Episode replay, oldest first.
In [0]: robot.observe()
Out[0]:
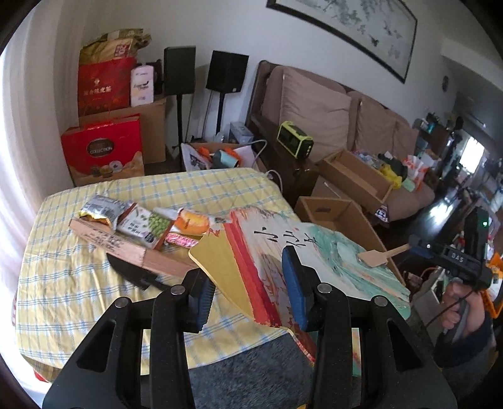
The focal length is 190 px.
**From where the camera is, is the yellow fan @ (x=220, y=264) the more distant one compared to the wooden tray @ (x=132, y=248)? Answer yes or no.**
No

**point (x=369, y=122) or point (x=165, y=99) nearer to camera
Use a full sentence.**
Of point (x=369, y=122) and point (x=165, y=99), nearest the camera position is point (x=165, y=99).

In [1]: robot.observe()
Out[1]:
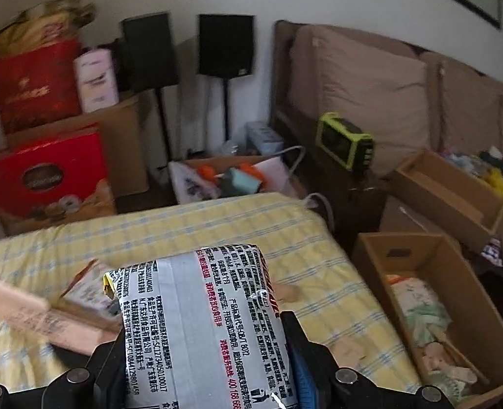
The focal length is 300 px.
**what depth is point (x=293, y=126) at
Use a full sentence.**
Point (x=293, y=126) is at a depth of 36.7 inches.

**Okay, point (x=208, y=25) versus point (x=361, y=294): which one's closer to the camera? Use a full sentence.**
Of point (x=208, y=25) and point (x=361, y=294), the shallower in depth is point (x=361, y=294).

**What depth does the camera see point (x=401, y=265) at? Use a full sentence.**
Point (x=401, y=265) appears at a camera distance of 25.2 inches.

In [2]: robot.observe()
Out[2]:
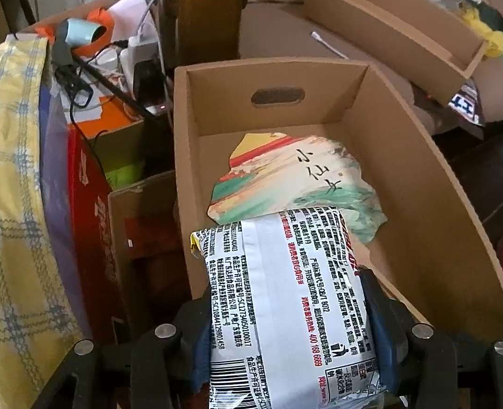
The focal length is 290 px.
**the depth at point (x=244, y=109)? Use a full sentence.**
Point (x=244, y=109) appears at a camera distance of 13.6 inches.

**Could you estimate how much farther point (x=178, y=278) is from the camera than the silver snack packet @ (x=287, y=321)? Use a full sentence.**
The additional distance from the camera to point (x=178, y=278), beyond the silver snack packet @ (x=287, y=321), is 10.7 inches.

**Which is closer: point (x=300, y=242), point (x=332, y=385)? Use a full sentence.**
Of point (x=300, y=242) and point (x=332, y=385), the camera is closer to point (x=332, y=385).

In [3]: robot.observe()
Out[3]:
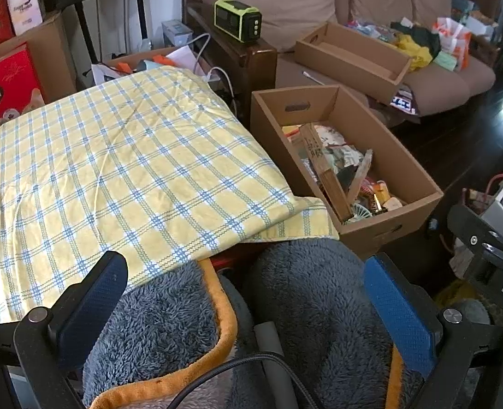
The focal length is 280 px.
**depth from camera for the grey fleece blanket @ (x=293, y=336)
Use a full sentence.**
In this image, the depth of the grey fleece blanket @ (x=293, y=336) is roughly 9.2 inches.

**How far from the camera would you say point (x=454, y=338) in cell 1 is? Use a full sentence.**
The camera sees point (x=454, y=338) in cell 1 at a depth of 18.9 inches.

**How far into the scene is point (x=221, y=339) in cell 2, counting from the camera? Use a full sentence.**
The distance from the camera to point (x=221, y=339) in cell 2 is 3.4 inches.

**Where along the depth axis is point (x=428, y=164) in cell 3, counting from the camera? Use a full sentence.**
The camera sees point (x=428, y=164) in cell 3 at a depth of 47.8 inches.

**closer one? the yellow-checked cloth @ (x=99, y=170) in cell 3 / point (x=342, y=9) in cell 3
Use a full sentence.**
Of the yellow-checked cloth @ (x=99, y=170) in cell 3 and point (x=342, y=9) in cell 3, the camera is closer to the yellow-checked cloth @ (x=99, y=170) in cell 3.

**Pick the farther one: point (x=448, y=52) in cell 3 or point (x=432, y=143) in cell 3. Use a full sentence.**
Of point (x=448, y=52) in cell 3 and point (x=432, y=143) in cell 3, the more remote from the camera is point (x=432, y=143) in cell 3.

